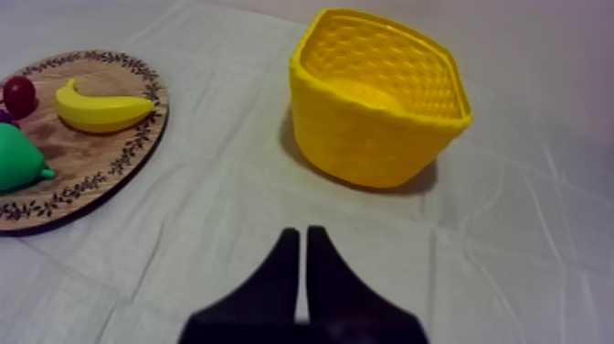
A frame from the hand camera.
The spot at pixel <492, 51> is 3 inches above the table.
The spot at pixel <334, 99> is 4 inches above the table.
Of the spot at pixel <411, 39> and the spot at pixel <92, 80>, the spot at pixel <92, 80> is lower.
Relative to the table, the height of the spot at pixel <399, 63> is 2 inches.
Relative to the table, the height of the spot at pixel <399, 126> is 4 inches.
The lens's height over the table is 10 inches.
